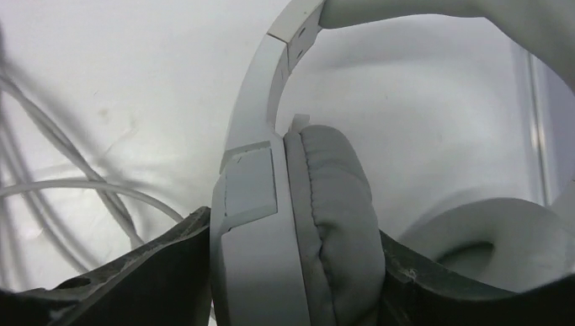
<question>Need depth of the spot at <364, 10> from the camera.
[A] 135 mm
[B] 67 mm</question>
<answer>A</answer>
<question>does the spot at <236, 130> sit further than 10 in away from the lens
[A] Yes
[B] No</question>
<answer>B</answer>
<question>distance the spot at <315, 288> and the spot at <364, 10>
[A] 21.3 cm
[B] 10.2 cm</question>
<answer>B</answer>
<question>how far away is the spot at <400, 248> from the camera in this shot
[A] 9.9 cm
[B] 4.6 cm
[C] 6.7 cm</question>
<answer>A</answer>
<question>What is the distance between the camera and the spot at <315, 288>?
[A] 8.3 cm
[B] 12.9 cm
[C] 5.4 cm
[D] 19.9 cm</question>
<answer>A</answer>
